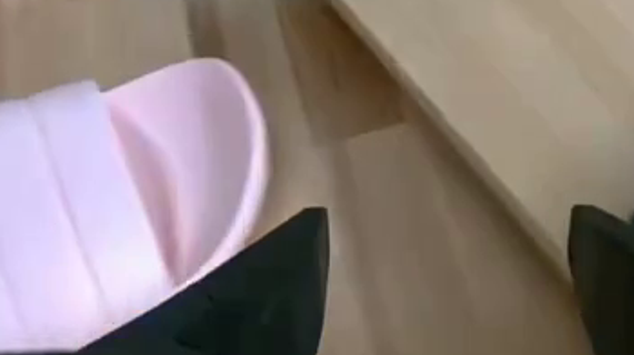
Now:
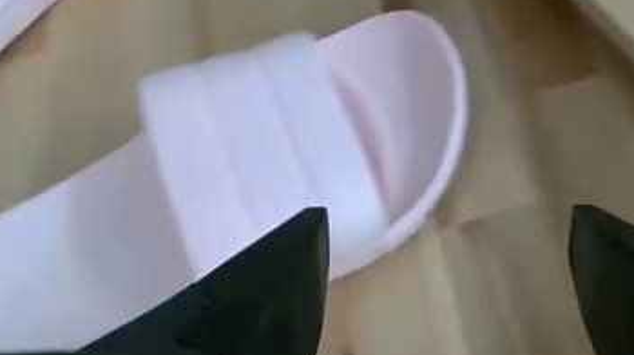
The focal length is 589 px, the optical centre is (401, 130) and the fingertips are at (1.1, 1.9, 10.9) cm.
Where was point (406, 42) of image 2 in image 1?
[206, 92]
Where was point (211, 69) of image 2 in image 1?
out of view
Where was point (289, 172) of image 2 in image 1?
[56, 237]
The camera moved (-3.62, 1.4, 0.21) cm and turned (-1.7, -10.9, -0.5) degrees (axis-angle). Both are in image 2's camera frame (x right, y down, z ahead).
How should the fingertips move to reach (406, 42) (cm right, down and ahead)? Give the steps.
Same point in image 1: (206, 92)
Lens distortion: small
Without the rotation = (206, 92) rotated by (1.7, 10.9, 0.5) degrees = (324, 75)
Parallax in x = 324 - 406 = -82 px
Pixels from centre = 324 - 401 = -77 px
Depth = (focal length × move right - pixels from centre × move ahead) / parallax = (589 × (-3.62) - (-77) × 0.21) / (-82) = (-2132.18 - (-16.17)) / (-82) = -2116.01 / (-82) = 25.8 cm
Right of the camera = (x - centre x) × depth / focal length = (406 - 401) × 25.8 / 589 = 0.2 cm
Down from the camera = (y - centre y) × depth / focal length = (42 - 130) × 25.8 / 589 = -3.9 cm
From the fingertips = (right, down, depth) - fingertips = (0.2, -3.9, 25.8) - (1.1, 1.9, 10.9) = (-0.9, -5.8, 14.9) cm
Between the fingers? no
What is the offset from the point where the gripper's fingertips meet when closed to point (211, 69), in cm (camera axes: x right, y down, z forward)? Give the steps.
Same point in image 1: out of view, so can't triangulate
Estimated depth ≈ 22.8 cm
Right of the camera = (x - centre x) × depth / focal length = (211 - 401) × 22.8 / 589 = -7.4 cm
Down from the camera = (y - centre y) × depth / focal length = (69 - 130) × 22.8 / 589 = -2.4 cm
From the fingertips = (right, down, depth) - fingertips = (-7.4, -2.4, 22.8) - (1.1, 1.9, 10.9) = (-8.5, -4.3, 11.9) cm
Between the fingers? no
